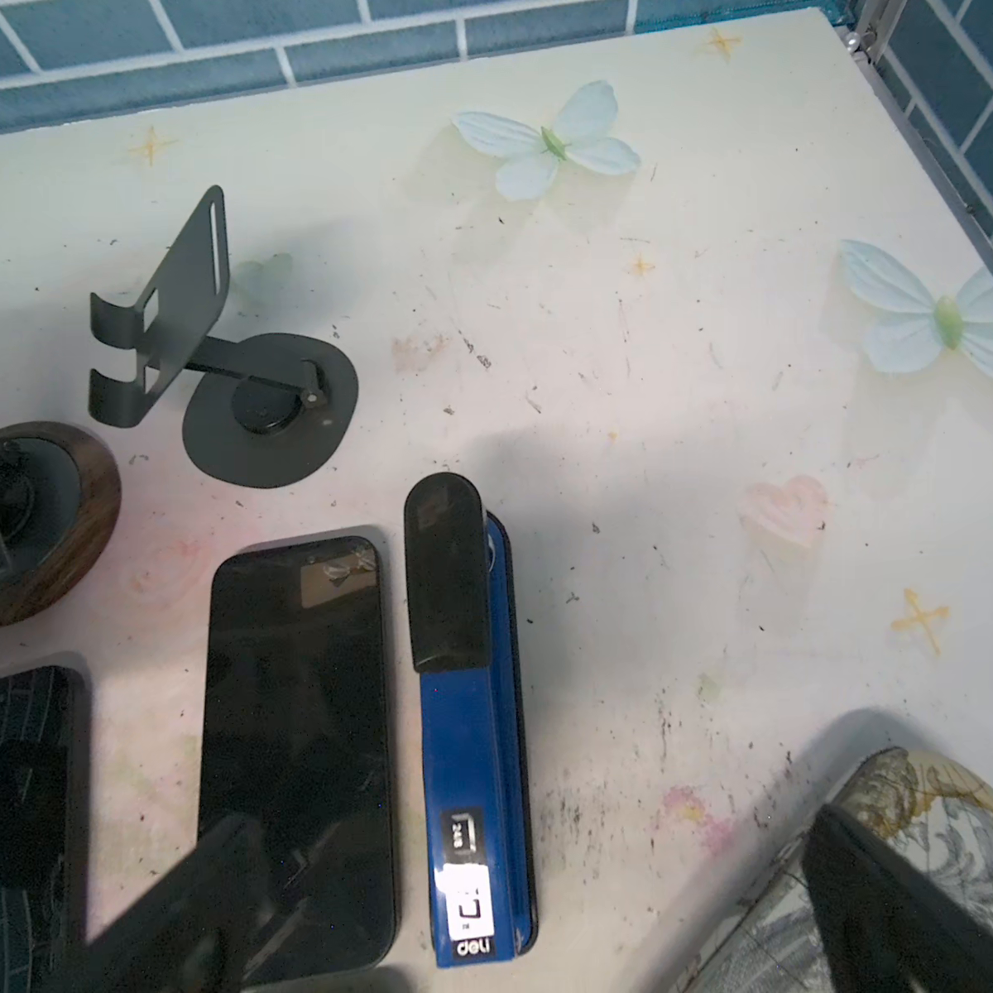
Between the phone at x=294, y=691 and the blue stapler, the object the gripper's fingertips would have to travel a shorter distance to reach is the blue stapler.
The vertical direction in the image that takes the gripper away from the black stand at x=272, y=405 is down.
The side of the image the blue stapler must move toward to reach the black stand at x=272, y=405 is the left.
